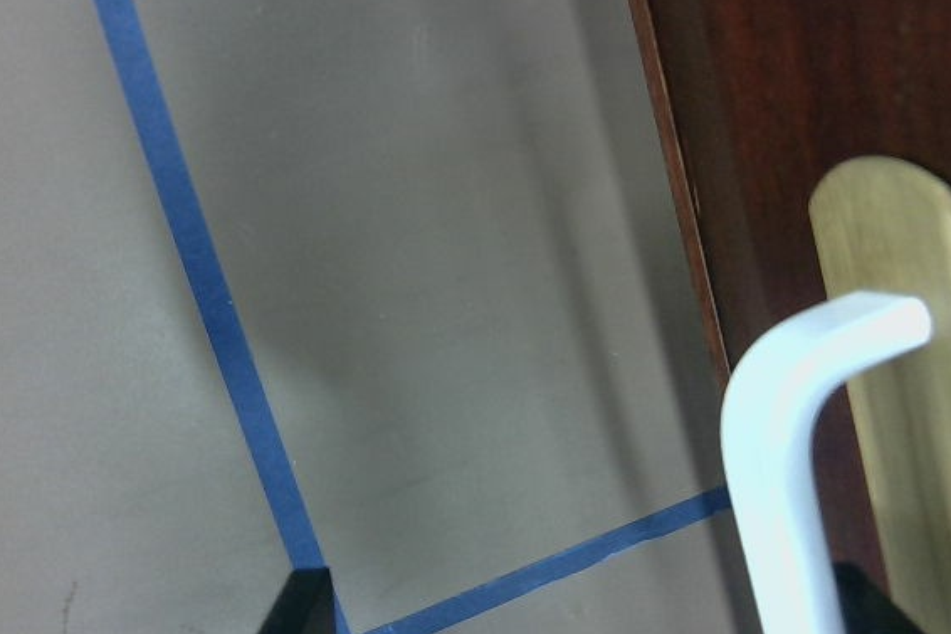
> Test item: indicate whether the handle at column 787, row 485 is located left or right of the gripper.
Right.
